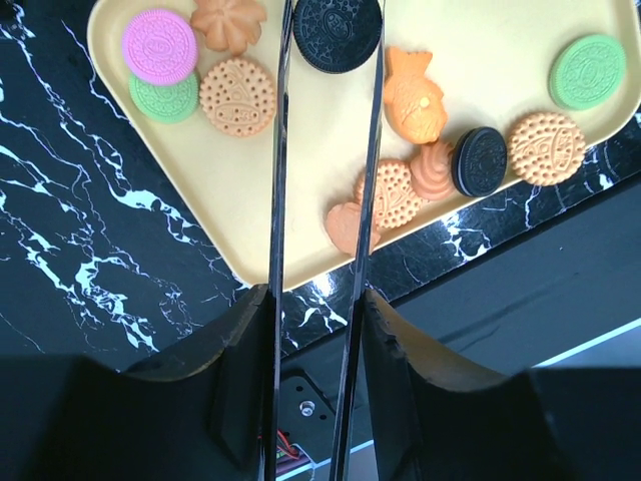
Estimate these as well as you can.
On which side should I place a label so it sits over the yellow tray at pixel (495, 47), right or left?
right
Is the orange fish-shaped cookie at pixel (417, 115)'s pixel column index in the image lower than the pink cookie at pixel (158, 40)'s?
no
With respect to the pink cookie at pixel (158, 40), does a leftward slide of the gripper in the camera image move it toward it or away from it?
toward it
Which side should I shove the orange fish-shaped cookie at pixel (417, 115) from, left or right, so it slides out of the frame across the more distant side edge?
right
